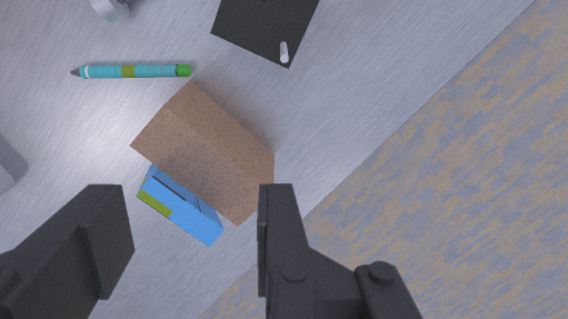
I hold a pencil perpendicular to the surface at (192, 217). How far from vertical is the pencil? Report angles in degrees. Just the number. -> 26
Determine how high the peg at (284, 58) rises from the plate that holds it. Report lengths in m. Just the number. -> 0.07
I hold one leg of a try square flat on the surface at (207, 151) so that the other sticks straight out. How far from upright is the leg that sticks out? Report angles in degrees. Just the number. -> 1
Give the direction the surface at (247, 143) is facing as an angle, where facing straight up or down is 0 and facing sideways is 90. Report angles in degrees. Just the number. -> 90
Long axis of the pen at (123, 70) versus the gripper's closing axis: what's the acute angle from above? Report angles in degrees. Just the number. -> 2
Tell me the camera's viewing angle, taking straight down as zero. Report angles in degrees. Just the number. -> 26
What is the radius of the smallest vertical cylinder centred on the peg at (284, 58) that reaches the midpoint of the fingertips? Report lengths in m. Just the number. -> 0.03
